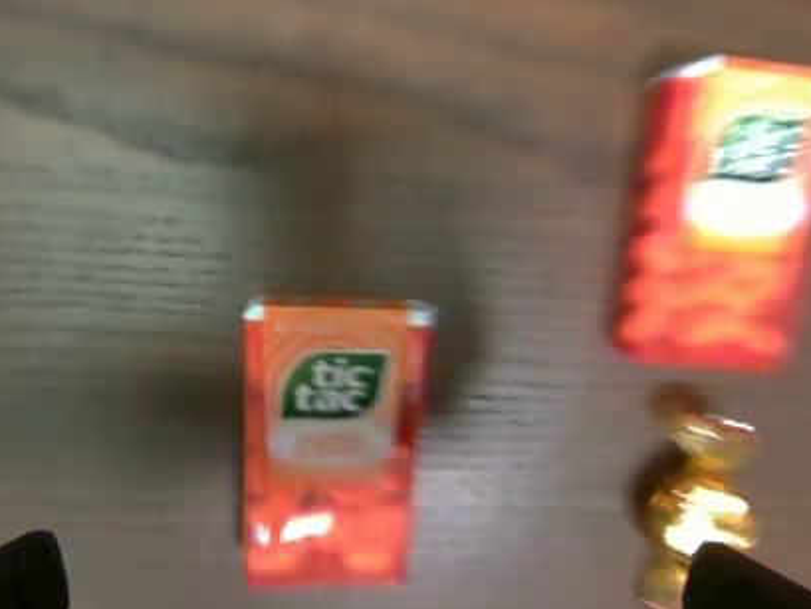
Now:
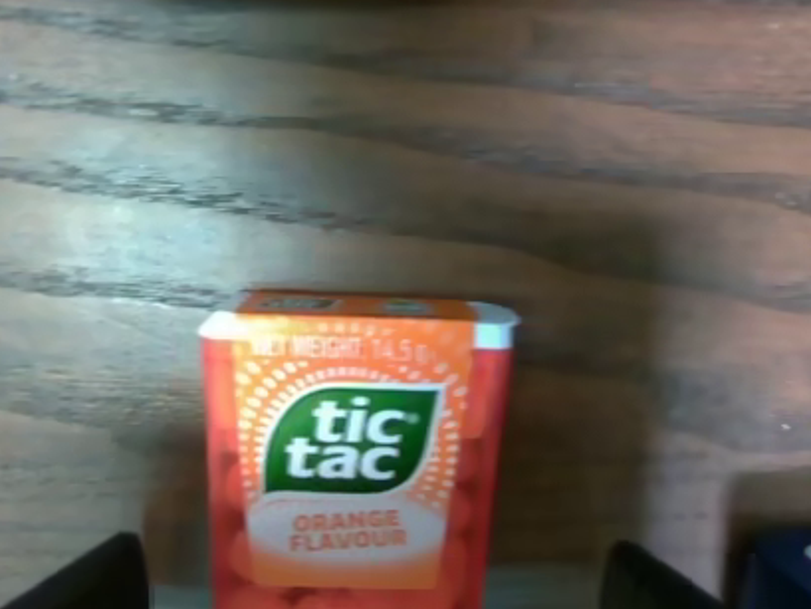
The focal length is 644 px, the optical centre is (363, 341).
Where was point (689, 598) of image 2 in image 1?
on the gripper
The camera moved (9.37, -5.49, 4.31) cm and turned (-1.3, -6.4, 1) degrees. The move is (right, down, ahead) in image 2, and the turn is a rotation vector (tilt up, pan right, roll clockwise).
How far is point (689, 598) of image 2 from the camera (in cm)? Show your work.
In image 1: it moves with the camera, so can't triangulate
Estimated depth ≈ 7.6 cm
